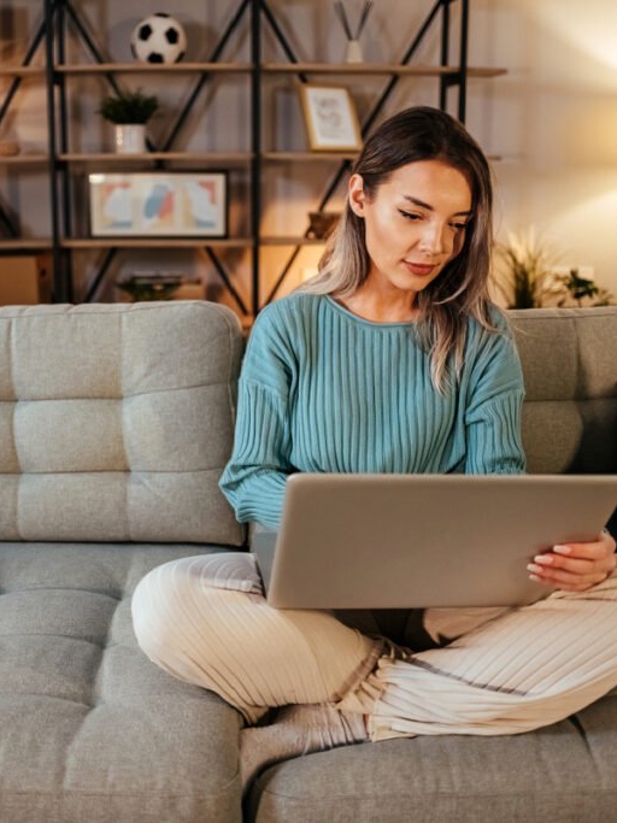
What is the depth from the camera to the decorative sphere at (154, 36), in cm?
420.7
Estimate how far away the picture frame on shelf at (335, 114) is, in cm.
432.4
